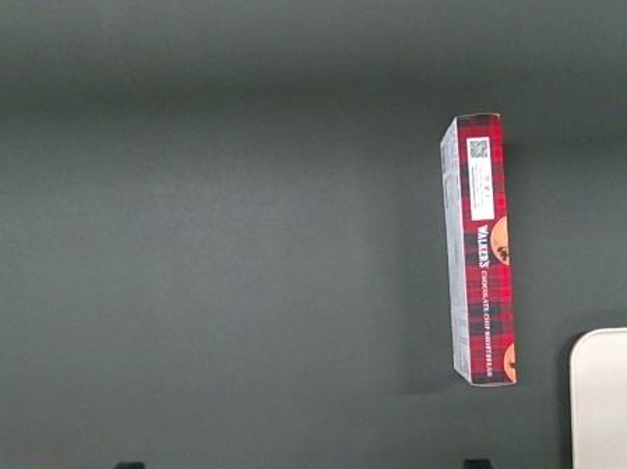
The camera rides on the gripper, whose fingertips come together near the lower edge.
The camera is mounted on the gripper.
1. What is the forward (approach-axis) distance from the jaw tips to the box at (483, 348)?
The axial distance from the jaws to the box at (483, 348) is 30 centimeters.
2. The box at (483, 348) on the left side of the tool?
No
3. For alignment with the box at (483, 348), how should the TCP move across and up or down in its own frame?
The alignment correction needed for the box at (483, 348) in the gripper frame is 14 centimeters to the right and 5 centimeters down.
